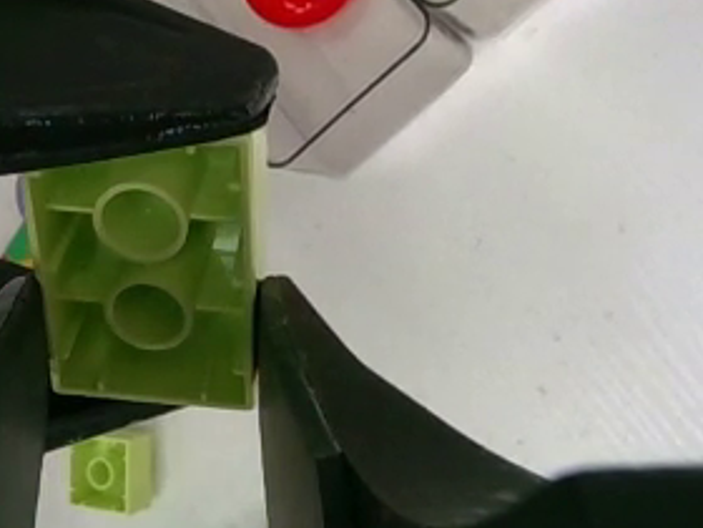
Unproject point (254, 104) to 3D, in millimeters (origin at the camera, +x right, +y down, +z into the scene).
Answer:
(-12, -20, 123)

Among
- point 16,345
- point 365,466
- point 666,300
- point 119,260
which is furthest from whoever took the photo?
point 666,300

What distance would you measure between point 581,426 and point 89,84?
0.958 ft

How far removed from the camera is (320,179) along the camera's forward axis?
0.407m

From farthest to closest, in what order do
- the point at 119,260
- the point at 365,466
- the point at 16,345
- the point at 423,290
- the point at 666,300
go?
the point at 423,290
the point at 666,300
the point at 119,260
the point at 16,345
the point at 365,466

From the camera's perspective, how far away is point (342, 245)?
1.325 ft

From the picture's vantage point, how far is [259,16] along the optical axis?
39.4 centimetres

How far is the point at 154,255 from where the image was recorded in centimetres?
13.3

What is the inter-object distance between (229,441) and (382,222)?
11.3 cm

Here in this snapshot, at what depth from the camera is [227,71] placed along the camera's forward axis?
0.123 m

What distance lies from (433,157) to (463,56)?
0.132 feet

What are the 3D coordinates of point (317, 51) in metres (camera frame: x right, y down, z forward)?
(-0.014, -0.087, 0.404)

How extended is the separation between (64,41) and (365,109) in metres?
0.235

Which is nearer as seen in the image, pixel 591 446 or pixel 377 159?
pixel 591 446

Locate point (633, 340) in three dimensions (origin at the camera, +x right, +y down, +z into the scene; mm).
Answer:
(96, 25, 367)

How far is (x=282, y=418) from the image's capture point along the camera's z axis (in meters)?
0.112

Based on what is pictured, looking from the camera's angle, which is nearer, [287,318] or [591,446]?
[287,318]

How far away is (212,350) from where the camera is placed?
144 millimetres

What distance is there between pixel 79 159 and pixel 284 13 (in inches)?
11.39

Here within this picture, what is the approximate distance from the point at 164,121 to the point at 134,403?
0.056 meters

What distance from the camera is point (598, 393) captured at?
0.371 metres

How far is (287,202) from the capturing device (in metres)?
0.412

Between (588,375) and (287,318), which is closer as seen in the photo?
(287,318)
